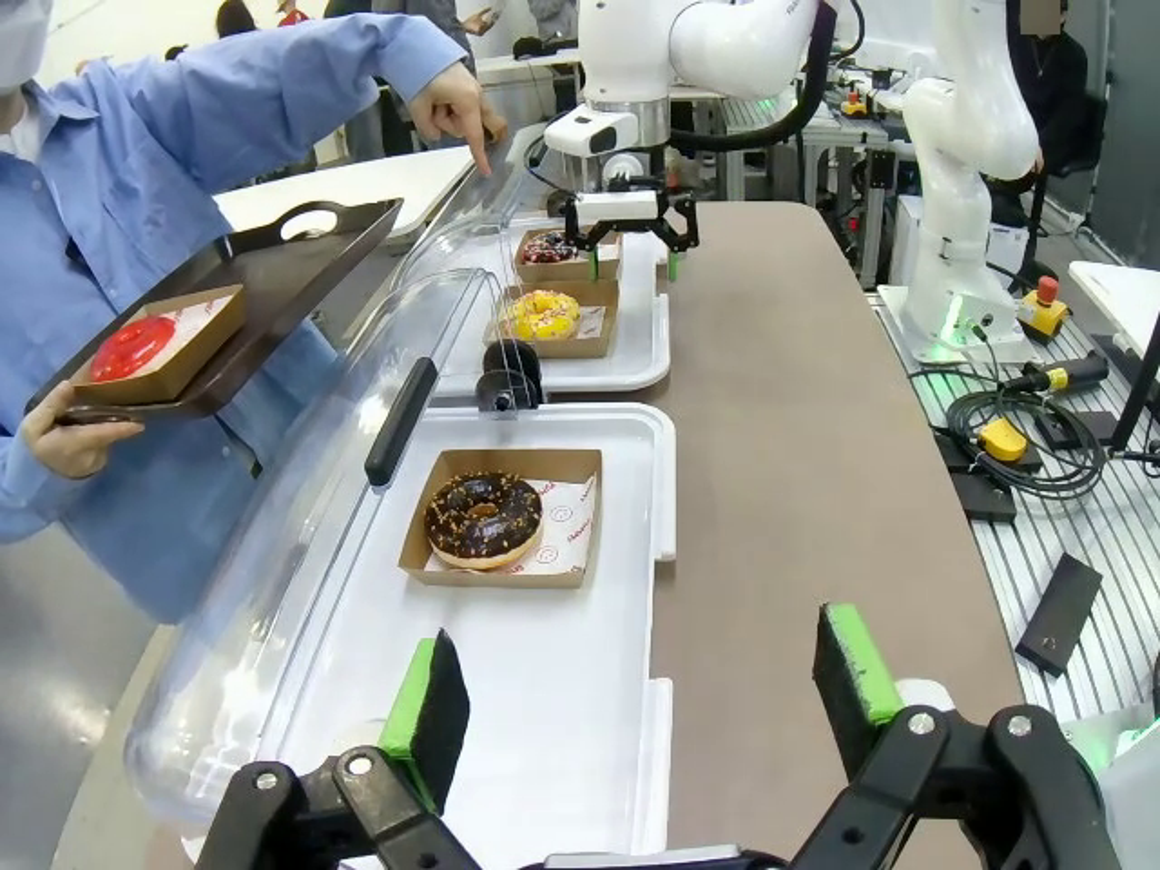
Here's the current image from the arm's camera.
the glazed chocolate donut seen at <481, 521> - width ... 3.6 in
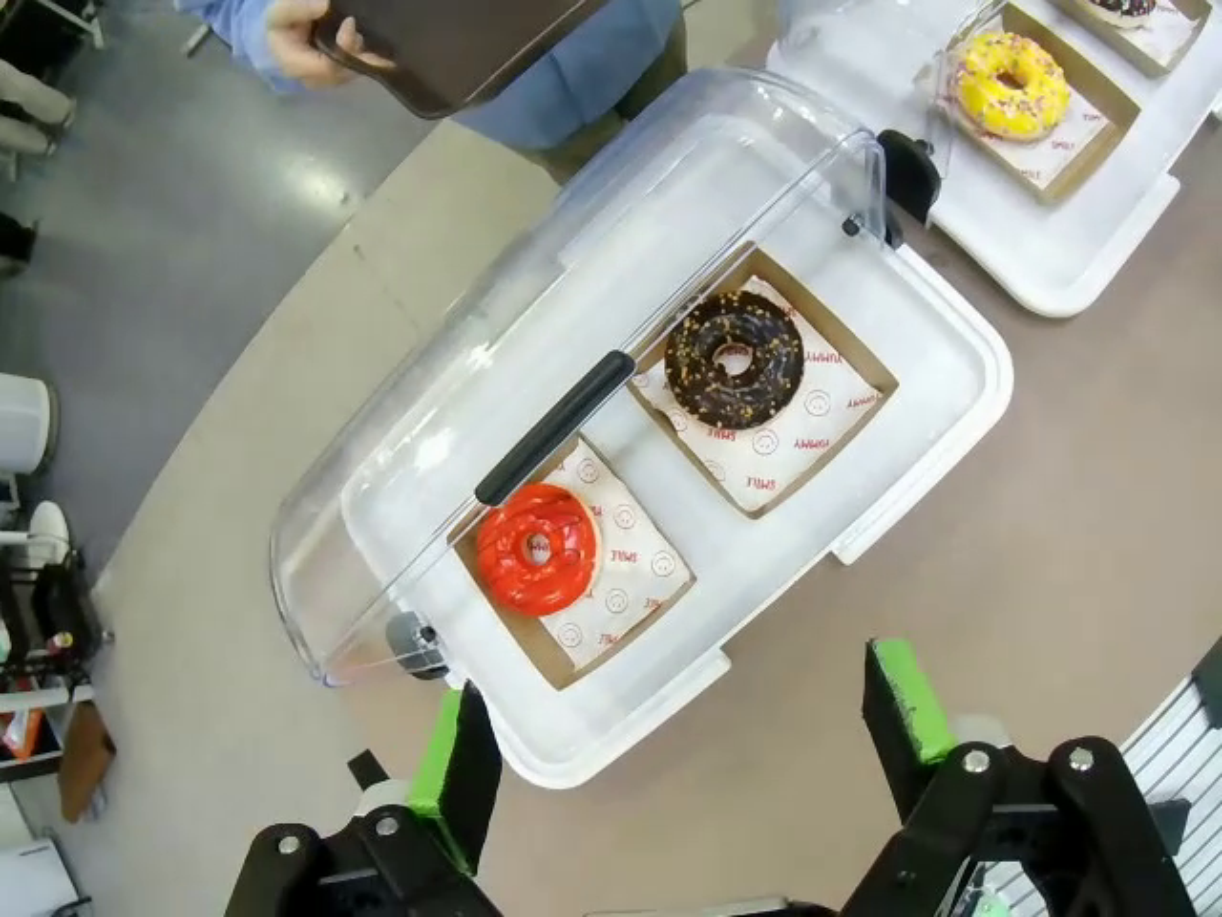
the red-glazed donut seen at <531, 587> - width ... 3.4 in
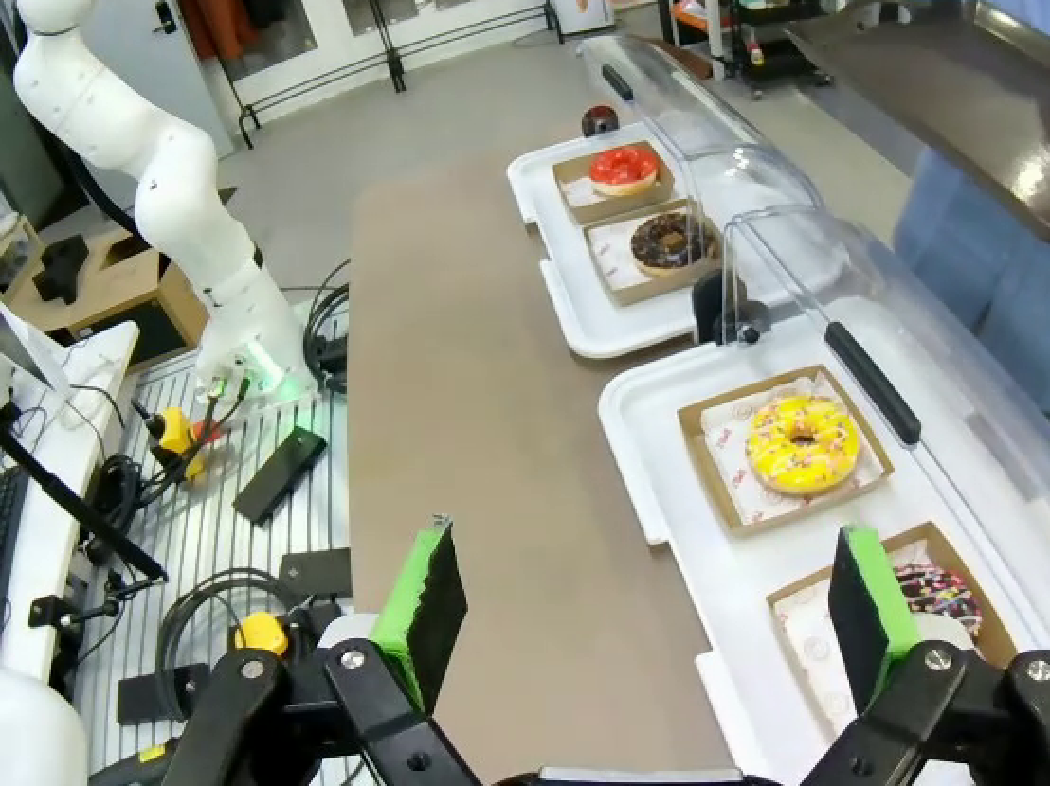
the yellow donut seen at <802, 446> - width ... 3.7 in
